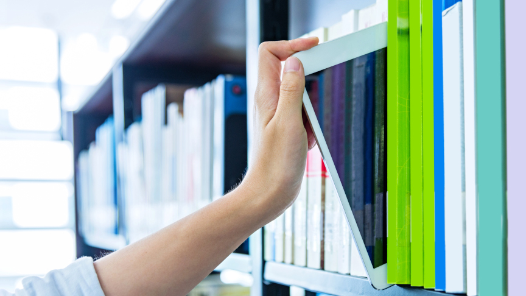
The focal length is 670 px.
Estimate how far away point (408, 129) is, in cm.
59.4
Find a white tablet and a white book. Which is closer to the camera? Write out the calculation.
White tablet: at (354, 134), depth ≈ 61.9 cm
White book: at (315, 209), depth ≈ 76.1 cm
Comparison: 61.9 < 76.1
Closer: white tablet
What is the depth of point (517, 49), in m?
0.502
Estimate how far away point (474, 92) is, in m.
0.532
